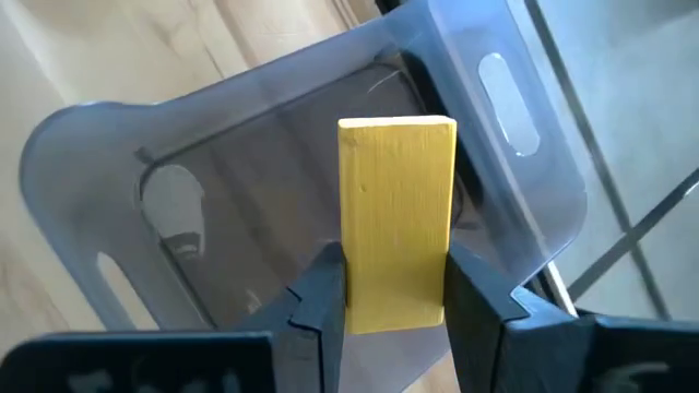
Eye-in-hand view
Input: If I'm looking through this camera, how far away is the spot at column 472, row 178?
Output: 9.4in
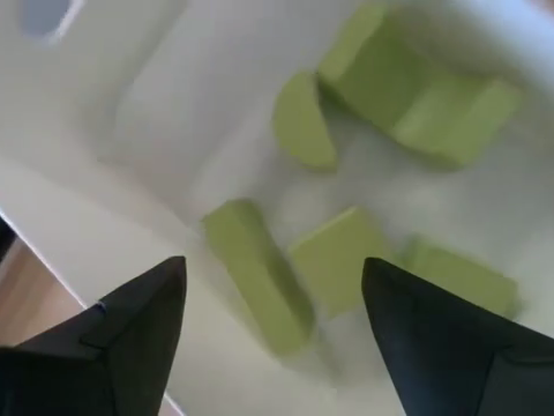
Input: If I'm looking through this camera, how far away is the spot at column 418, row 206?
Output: 6.1in
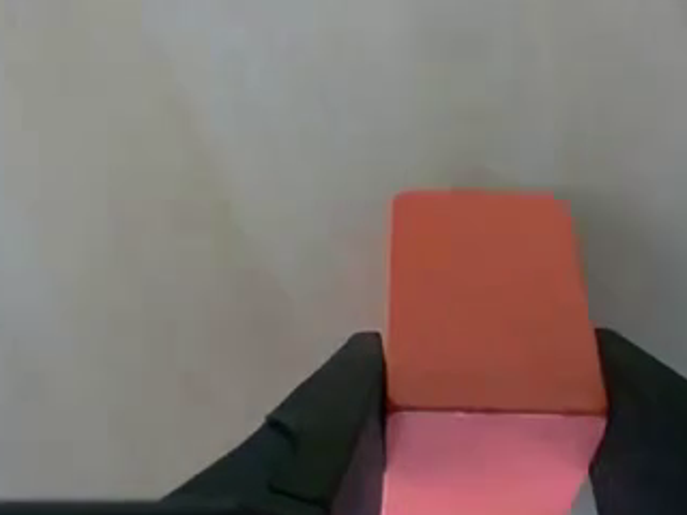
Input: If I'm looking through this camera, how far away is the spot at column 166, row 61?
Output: 5.0in
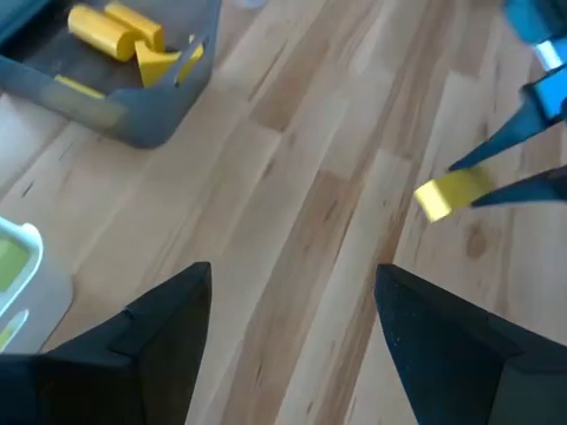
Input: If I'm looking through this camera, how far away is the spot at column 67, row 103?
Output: 12.3in
